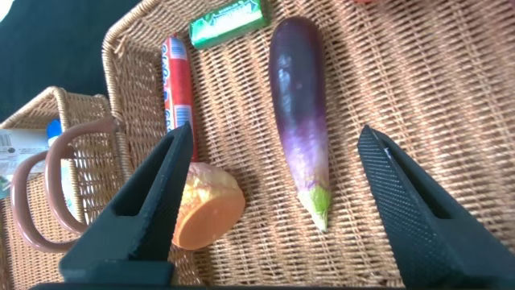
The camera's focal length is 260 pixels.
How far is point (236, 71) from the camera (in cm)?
26.9
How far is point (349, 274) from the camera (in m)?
0.216
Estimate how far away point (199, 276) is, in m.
0.285
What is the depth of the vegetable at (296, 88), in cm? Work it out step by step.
True size ≈ 15.0 cm
Endpoints: (293, 17), (303, 205)
Size in pixels = √((303 − 293)² + (205 − 17)²) = 188 px
Distance from the camera = focal length × true size ÷ size in pixels = 260 × 15.0 ÷ 188 = 20.7 cm
